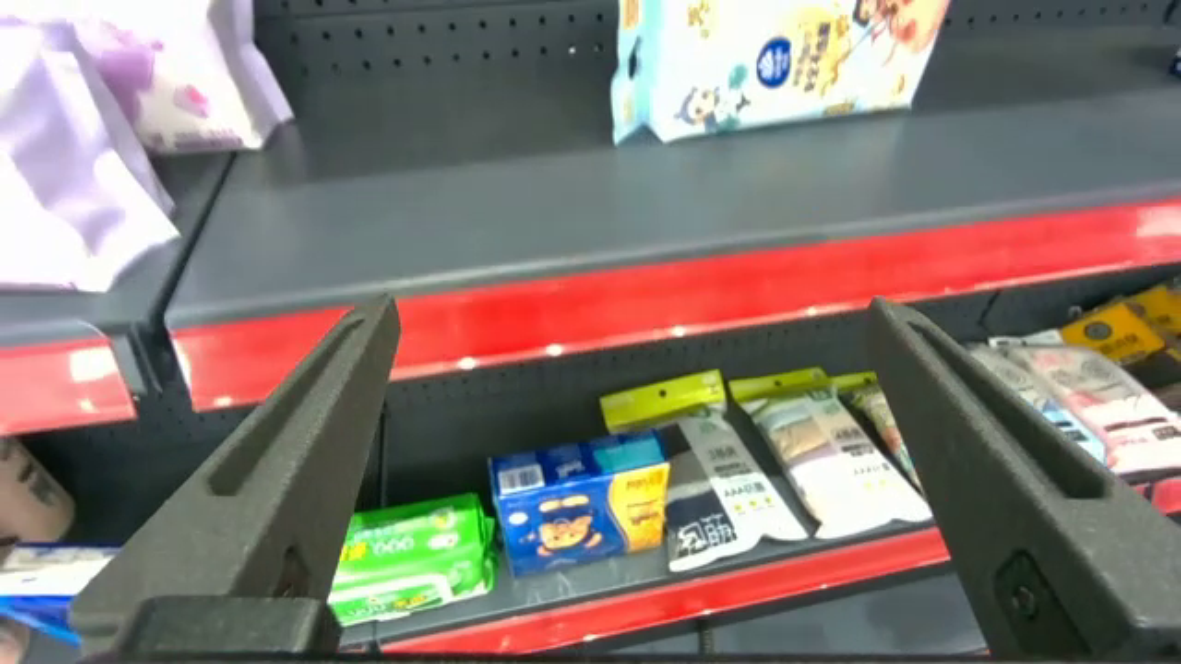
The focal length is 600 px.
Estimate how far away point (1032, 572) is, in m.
0.077
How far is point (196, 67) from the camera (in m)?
0.382
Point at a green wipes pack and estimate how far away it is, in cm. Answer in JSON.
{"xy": [419, 552], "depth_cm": 54.2}
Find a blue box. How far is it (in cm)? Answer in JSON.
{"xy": [580, 491], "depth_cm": 54.5}
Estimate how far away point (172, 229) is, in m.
0.341
